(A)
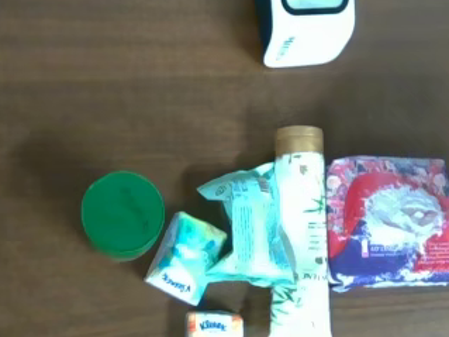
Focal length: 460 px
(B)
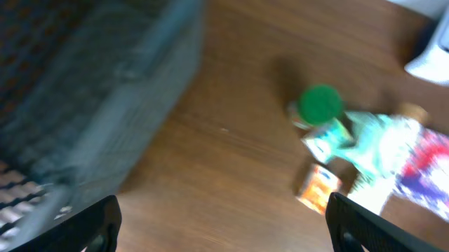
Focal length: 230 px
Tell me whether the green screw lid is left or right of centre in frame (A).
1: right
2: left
2

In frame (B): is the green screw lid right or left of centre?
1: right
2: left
1

